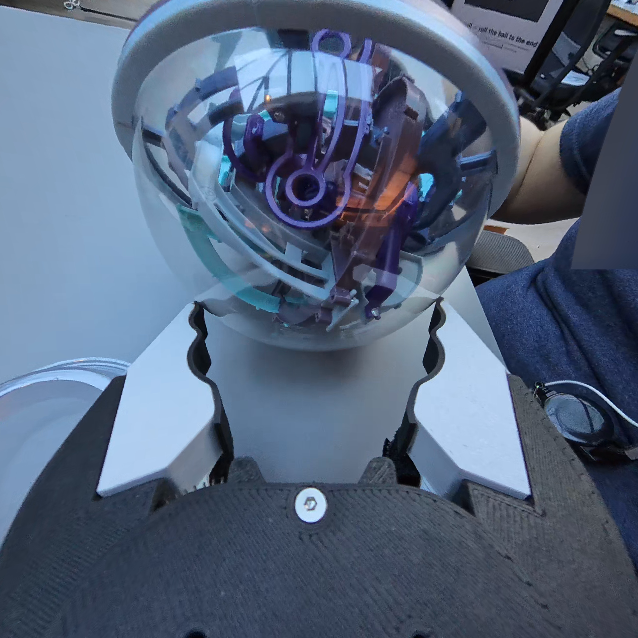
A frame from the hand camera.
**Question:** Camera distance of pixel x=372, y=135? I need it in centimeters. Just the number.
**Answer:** 7.7

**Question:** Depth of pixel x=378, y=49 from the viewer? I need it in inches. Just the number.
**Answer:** 2.6

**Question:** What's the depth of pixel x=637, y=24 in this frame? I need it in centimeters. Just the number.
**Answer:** 150.9

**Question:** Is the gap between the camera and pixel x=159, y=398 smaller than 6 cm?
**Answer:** No.

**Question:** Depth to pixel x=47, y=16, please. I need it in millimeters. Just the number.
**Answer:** 389

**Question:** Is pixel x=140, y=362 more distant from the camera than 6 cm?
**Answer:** Yes.

